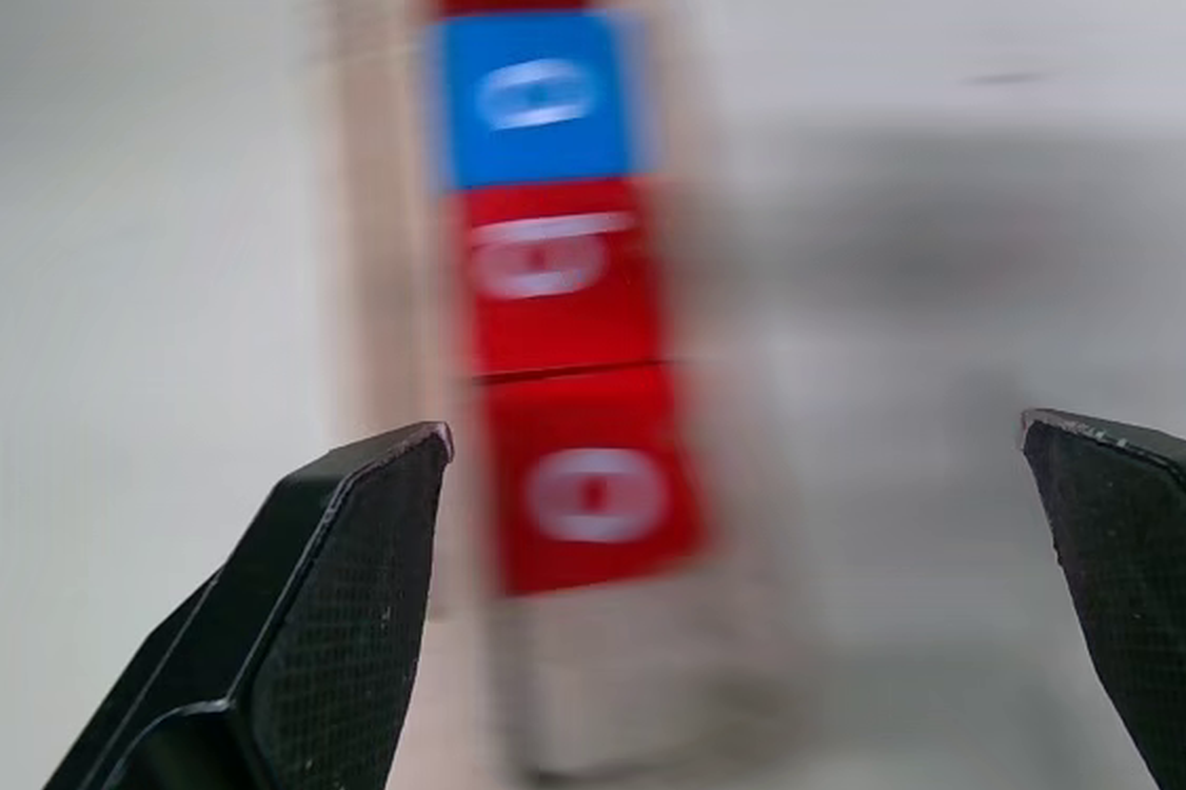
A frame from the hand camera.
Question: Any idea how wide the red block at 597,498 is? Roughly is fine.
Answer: approx. 3 cm

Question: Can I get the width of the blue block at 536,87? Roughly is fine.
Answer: approx. 3 cm

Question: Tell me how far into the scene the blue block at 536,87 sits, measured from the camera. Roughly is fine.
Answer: approx. 14 cm

